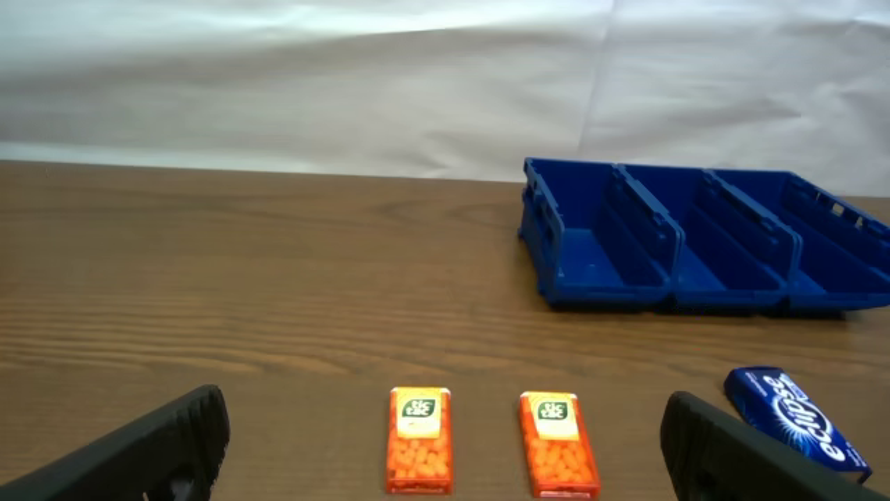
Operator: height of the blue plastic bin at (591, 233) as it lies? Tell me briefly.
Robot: Its top is 8.4 cm up.
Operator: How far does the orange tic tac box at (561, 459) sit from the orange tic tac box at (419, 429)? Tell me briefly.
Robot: Best guess: 8.4 cm.
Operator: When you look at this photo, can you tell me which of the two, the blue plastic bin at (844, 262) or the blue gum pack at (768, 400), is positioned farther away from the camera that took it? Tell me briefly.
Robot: The blue plastic bin is further.
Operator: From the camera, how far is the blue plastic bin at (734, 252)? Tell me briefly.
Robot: Somewhere near 41.5 cm.
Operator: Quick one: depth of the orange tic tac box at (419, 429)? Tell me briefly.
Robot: I'd say 27.1 cm.
